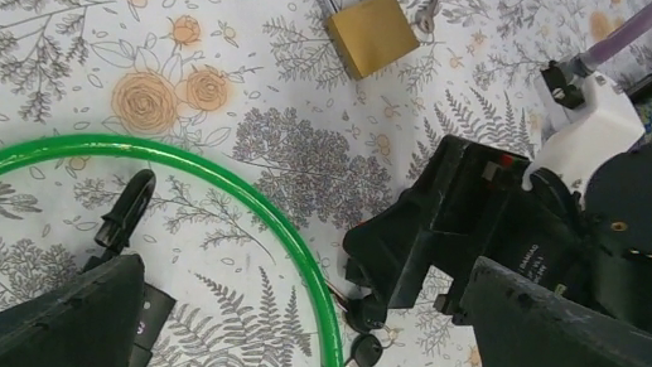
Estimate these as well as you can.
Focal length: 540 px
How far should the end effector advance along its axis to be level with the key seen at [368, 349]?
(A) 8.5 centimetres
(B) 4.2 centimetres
A
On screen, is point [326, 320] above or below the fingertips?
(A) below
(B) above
A
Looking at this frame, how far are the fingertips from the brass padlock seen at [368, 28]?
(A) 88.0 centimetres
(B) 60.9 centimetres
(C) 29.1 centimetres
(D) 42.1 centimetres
C
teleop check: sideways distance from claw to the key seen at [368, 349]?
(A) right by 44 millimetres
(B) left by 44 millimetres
A
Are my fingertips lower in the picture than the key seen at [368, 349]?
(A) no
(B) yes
A
